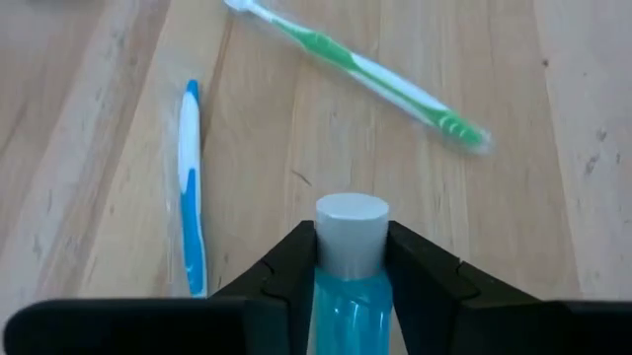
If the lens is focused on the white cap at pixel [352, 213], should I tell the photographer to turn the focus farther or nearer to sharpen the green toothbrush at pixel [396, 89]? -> Farther
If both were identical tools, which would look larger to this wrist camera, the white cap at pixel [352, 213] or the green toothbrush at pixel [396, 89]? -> The white cap
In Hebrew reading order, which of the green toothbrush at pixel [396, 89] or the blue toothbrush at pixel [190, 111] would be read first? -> The green toothbrush
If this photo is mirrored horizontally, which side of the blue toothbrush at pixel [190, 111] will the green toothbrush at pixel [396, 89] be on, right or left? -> Left
